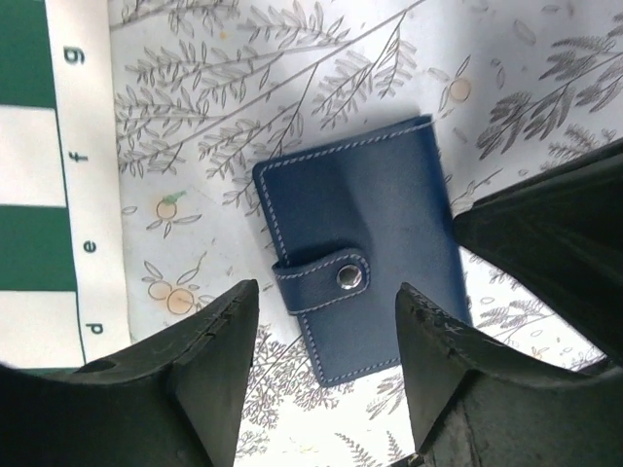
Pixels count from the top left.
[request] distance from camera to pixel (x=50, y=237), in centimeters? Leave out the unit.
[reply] 17
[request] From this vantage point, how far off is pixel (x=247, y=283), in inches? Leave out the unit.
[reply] 6
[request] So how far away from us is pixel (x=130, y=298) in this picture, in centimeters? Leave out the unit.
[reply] 18
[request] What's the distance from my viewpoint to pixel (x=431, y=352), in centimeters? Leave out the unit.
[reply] 9
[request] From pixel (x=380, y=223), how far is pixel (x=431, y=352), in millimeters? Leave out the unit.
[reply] 84
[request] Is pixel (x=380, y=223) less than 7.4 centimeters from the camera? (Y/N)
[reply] N
